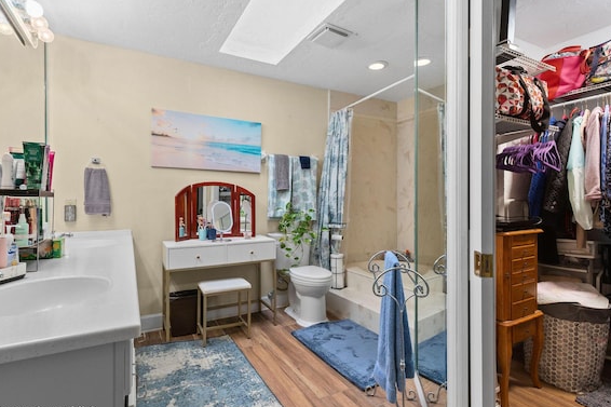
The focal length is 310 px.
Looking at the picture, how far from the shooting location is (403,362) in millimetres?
1471

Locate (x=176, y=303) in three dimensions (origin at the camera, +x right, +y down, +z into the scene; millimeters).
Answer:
(-1093, 848, 2556)

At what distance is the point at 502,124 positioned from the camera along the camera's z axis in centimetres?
167

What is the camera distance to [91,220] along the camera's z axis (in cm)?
243

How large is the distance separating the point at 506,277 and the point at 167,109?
2.82 m

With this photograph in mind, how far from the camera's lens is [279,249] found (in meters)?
3.09

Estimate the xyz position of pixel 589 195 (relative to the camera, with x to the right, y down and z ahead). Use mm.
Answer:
(1678, -45, 1868)

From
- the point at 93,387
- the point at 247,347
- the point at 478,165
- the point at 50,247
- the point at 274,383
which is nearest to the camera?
the point at 93,387

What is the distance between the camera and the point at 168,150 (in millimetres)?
2713

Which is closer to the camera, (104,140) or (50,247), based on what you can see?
(50,247)

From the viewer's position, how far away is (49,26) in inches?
84.3

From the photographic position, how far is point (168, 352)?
7.43ft

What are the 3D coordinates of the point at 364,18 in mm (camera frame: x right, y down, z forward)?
(402, -1274, 2123)

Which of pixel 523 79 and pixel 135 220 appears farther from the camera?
pixel 135 220

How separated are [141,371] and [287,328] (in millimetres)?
1177

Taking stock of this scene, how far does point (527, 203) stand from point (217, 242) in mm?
2393

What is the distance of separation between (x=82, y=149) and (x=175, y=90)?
92 centimetres

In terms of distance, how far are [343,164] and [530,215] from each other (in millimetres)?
1671

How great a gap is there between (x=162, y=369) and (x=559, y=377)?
8.09ft

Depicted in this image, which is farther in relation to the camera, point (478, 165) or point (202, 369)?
point (202, 369)

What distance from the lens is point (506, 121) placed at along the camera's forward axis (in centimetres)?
157

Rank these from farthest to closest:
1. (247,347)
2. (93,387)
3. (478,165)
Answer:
(247,347)
(478,165)
(93,387)

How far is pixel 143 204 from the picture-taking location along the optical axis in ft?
8.65
